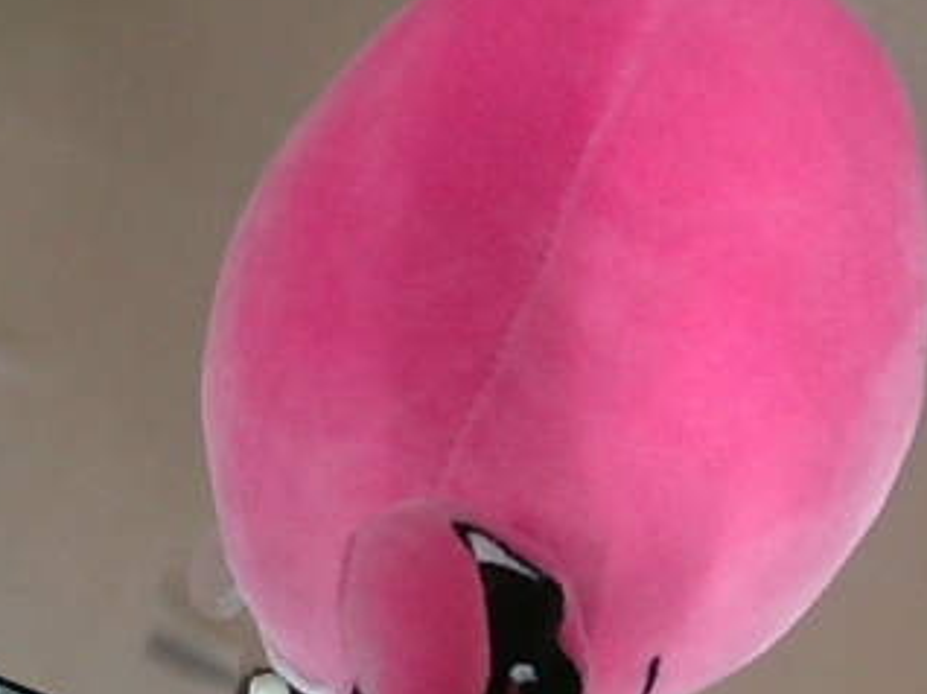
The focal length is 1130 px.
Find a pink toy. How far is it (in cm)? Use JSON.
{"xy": [575, 284], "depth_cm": 18.2}
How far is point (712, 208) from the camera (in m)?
0.193
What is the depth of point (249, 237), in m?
0.218
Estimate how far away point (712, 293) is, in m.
0.190
